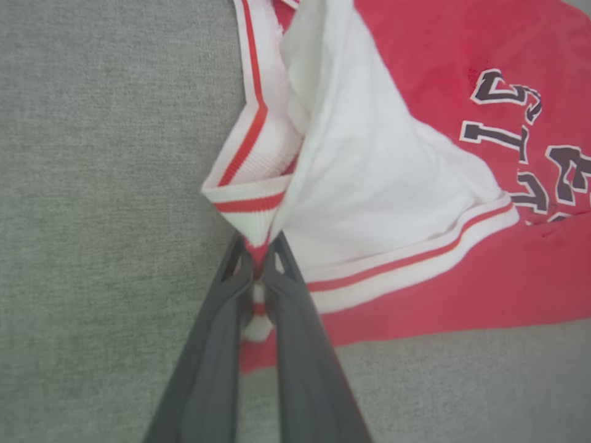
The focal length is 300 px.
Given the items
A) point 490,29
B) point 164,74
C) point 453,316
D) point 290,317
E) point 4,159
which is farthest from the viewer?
point 490,29

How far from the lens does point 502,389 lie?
183 millimetres

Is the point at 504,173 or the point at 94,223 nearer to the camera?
the point at 94,223

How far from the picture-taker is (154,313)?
121mm

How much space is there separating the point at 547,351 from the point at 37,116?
30.8 centimetres

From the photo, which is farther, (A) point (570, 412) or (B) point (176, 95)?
(A) point (570, 412)

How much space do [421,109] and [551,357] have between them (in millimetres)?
179

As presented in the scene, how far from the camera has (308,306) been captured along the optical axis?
7.3 centimetres

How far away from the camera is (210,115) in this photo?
139 mm

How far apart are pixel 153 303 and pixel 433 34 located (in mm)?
215

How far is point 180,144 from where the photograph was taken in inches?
5.23

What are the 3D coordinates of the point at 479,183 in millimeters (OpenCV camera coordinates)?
(98, -21, 167)

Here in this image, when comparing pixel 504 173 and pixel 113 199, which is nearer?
pixel 113 199

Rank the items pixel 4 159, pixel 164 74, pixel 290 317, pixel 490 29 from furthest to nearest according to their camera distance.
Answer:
pixel 490 29
pixel 164 74
pixel 4 159
pixel 290 317

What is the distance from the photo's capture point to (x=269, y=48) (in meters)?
0.151

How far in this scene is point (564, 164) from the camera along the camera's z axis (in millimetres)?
212

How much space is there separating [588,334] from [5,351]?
331 mm

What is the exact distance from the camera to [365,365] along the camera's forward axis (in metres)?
0.152

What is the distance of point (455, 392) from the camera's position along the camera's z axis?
170 millimetres

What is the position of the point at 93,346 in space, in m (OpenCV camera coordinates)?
(-0.079, 0.049, 0.113)

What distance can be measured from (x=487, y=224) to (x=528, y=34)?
0.160 meters

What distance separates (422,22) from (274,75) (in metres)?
0.108

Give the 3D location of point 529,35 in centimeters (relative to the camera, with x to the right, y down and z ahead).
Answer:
(16.9, -13.4, 21.7)
